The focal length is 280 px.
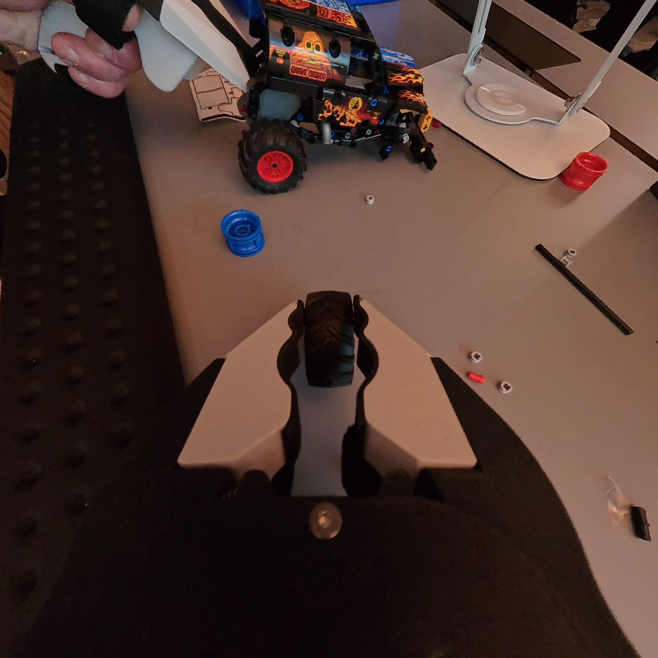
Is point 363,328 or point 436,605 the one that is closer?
point 436,605

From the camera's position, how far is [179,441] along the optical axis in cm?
6.6

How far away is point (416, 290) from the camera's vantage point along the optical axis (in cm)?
21.9

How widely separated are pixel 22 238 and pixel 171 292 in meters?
0.106

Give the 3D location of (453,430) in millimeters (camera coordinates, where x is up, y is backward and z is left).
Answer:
(-26, -70, -32)

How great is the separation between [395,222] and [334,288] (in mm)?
91

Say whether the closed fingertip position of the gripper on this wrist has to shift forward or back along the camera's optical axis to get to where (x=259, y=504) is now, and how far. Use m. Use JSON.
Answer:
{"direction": "back", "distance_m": 0.101}

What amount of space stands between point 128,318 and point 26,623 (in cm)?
14.1

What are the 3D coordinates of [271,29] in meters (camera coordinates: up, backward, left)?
(0.184, -0.170, 0.036)

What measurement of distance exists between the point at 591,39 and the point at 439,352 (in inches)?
99.87

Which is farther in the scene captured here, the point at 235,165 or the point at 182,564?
the point at 235,165

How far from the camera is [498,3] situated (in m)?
0.484

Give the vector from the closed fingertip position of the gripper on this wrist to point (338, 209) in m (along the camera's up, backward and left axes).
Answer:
(0.094, -0.100, -0.008)

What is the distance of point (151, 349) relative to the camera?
0.551 feet

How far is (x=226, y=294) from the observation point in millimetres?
209

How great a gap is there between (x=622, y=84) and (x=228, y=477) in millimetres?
650

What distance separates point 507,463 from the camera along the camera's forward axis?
6.3 cm

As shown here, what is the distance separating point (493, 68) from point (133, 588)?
56.8cm

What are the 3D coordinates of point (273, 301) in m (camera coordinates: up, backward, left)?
(0.021, -0.208, 0.042)

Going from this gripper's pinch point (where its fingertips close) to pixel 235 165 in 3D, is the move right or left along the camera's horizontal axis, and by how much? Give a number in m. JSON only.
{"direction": "left", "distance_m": 0.092}

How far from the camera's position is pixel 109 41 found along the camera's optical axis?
18.2 cm

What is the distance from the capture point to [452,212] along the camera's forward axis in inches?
10.18

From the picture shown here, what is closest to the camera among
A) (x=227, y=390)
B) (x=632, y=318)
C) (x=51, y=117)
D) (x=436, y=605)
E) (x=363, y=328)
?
(x=436, y=605)

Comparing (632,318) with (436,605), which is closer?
(436,605)

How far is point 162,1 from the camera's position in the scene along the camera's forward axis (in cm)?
16.4

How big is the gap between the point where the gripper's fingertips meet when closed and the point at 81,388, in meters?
0.147

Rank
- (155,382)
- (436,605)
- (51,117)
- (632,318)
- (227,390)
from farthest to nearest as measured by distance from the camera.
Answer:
(51,117) → (632,318) → (155,382) → (227,390) → (436,605)
